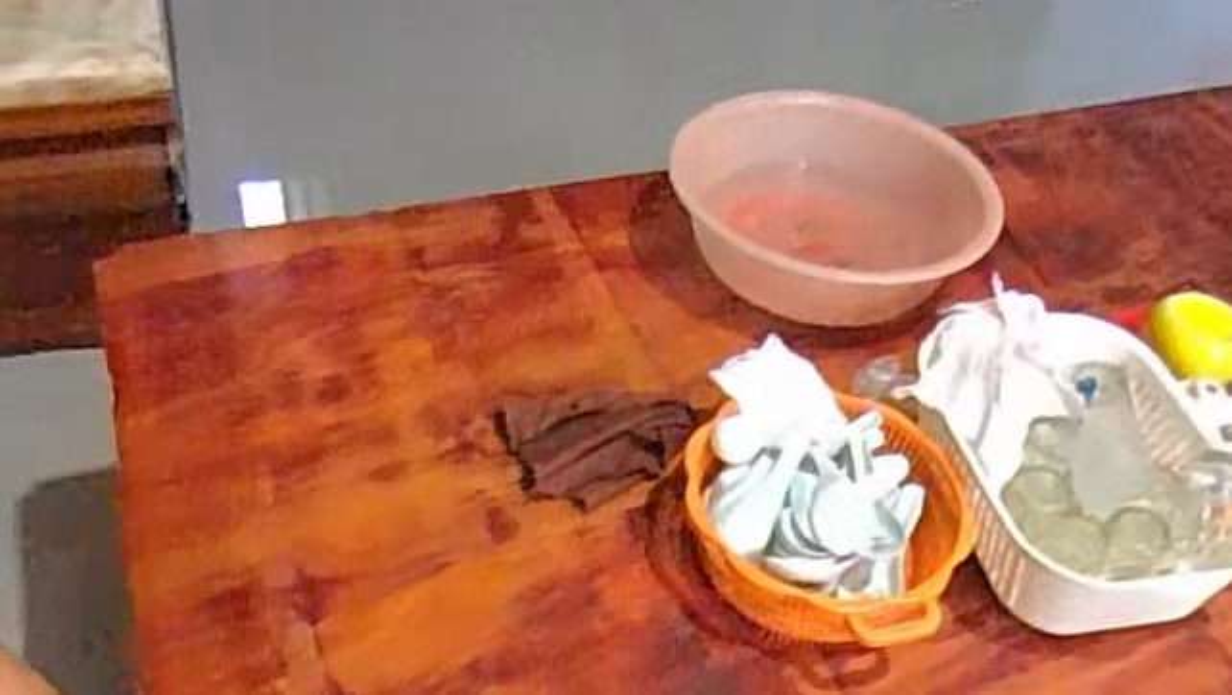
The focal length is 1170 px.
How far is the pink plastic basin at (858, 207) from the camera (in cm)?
123.2
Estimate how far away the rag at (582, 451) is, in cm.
99.4
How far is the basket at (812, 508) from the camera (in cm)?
93.1
